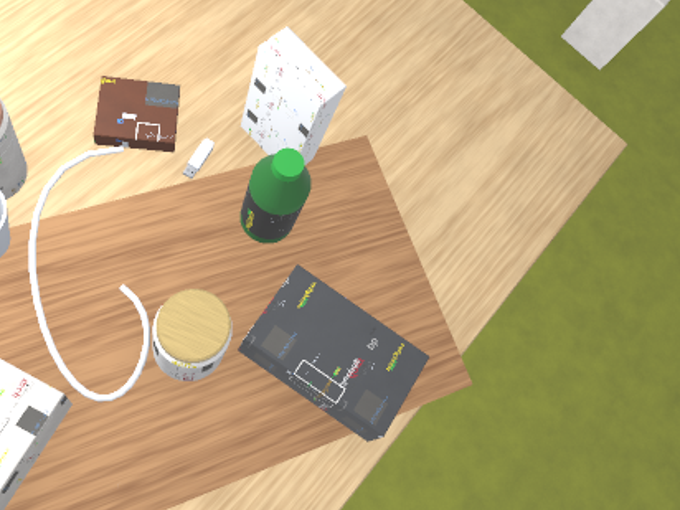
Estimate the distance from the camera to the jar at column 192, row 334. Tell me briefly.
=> It's roughly 0.679 meters from the lens.
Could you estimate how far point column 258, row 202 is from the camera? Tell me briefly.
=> 0.741 meters from the camera.
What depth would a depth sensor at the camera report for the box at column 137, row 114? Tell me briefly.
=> Estimated at 0.819 meters.
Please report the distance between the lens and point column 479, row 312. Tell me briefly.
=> Approximately 0.868 meters.
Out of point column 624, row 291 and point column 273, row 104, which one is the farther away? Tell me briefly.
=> Looks like point column 624, row 291.
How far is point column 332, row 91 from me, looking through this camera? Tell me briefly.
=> Estimated at 0.717 meters.
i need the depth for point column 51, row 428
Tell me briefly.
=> I'd say 0.702 meters.
